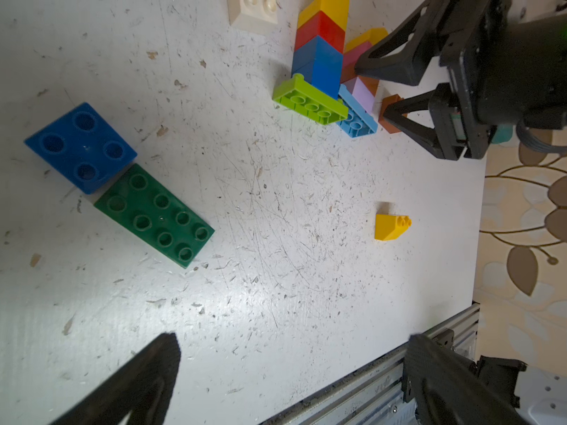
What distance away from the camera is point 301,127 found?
0.224m

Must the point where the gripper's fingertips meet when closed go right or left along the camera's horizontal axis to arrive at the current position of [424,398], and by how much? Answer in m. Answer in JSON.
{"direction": "right", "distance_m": 0.046}

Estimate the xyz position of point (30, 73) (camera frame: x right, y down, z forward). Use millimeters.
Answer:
(-126, -65, 124)

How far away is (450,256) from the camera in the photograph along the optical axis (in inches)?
18.26

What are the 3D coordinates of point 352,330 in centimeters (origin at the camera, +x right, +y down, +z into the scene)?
(8.7, 13.8, 29.4)

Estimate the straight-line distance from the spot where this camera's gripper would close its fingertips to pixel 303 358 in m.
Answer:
0.180

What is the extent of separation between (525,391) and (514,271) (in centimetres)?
39.5

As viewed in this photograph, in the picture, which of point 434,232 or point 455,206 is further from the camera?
point 455,206

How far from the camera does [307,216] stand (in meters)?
0.236

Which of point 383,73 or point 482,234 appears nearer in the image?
point 383,73

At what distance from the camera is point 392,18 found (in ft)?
0.967

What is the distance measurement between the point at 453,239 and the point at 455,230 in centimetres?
1.9

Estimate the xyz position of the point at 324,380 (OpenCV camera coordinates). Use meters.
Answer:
(0.047, 0.180, 0.270)

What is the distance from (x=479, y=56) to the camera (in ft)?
0.512

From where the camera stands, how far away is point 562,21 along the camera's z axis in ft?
0.416

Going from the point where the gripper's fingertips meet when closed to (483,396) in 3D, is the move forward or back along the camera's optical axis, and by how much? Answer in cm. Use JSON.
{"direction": "back", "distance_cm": 3.5}

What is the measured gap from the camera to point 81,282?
0.141 meters

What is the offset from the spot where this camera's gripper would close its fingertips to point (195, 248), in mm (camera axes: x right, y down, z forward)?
(-65, -27, 72)

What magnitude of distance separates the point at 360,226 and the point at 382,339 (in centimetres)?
17.1

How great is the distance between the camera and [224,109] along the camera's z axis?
0.181 meters

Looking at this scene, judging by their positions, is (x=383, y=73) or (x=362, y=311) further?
(x=362, y=311)

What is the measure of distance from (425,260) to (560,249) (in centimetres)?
39.3

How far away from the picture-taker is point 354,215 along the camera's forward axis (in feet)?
0.917

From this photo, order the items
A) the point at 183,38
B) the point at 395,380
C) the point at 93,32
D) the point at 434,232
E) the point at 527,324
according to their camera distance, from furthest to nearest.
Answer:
the point at 527,324
the point at 434,232
the point at 395,380
the point at 183,38
the point at 93,32

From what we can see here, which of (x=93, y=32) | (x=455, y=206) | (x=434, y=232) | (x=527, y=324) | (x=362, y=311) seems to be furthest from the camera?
(x=527, y=324)

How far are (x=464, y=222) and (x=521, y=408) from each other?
317 millimetres

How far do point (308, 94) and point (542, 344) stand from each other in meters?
0.768
